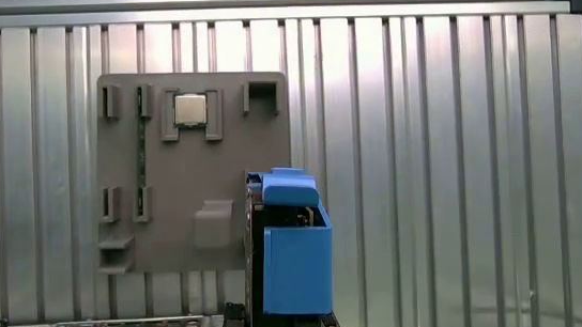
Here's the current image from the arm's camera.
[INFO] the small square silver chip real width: 3 cm
